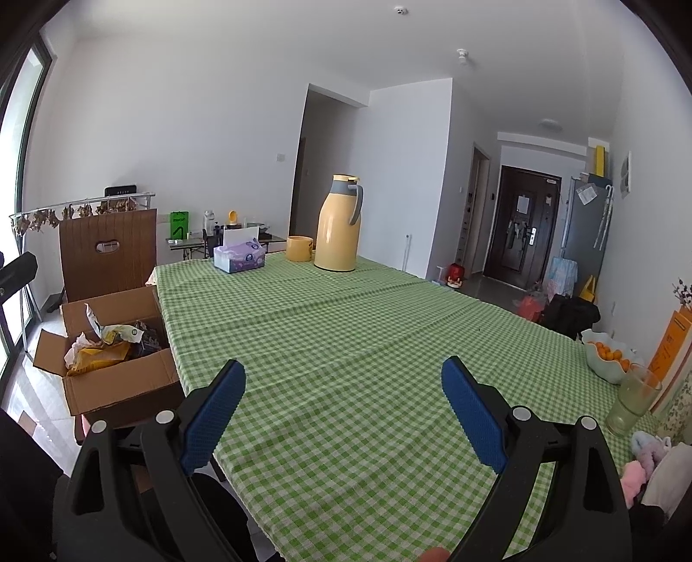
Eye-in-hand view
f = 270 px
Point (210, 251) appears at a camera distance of 182.7 centimeters.
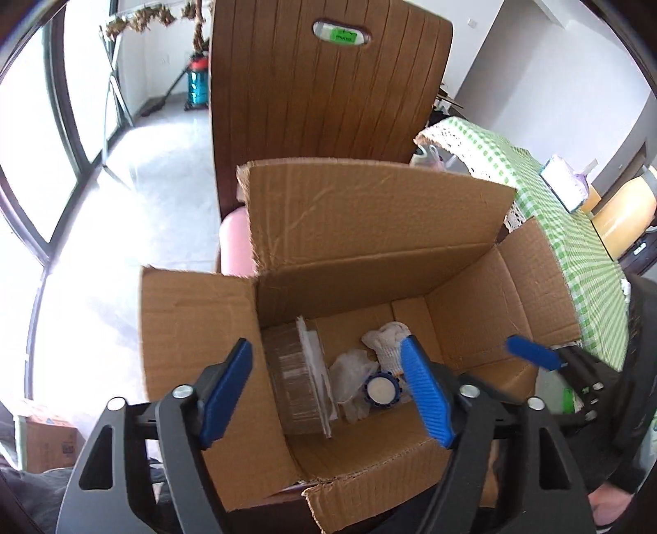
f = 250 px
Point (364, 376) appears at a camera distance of 32.1 centimeters.
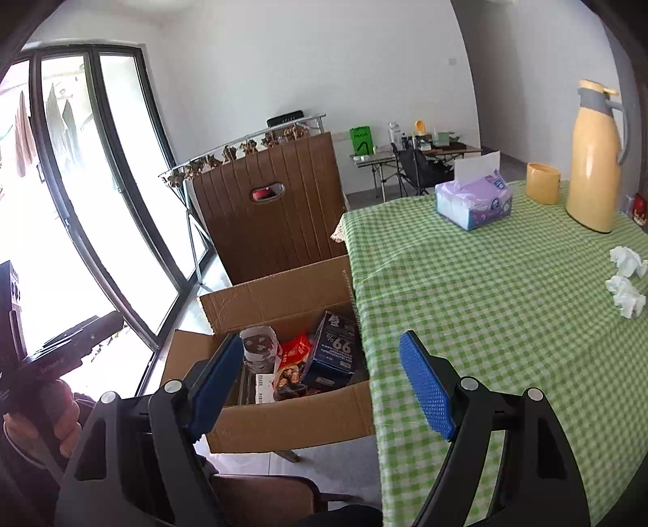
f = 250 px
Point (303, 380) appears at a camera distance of 34.4 centimeters.
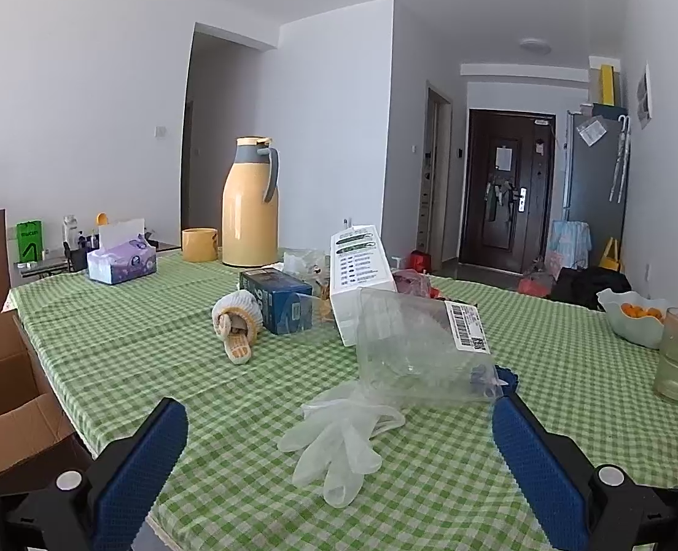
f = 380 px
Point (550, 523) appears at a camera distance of 6.3 centimeters.
